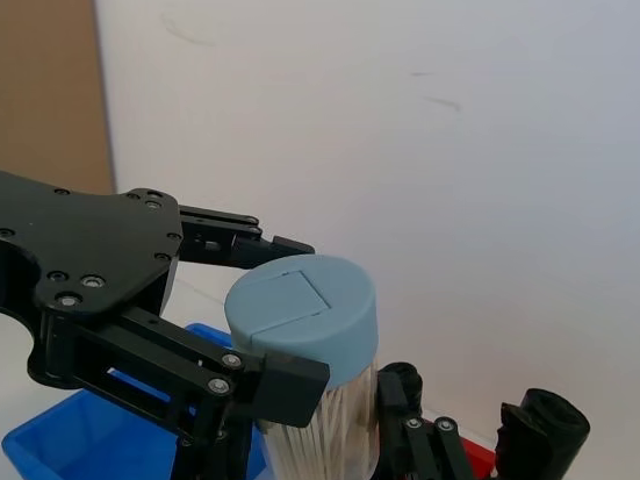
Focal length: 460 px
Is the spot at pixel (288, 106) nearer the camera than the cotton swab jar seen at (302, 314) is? no
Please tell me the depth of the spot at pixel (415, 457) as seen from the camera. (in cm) 12.6 cm
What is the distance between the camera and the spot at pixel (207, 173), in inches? 26.1 in
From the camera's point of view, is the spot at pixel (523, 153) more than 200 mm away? yes
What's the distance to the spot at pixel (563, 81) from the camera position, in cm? 37.8 cm
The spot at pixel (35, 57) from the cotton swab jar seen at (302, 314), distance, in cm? 69.8 cm
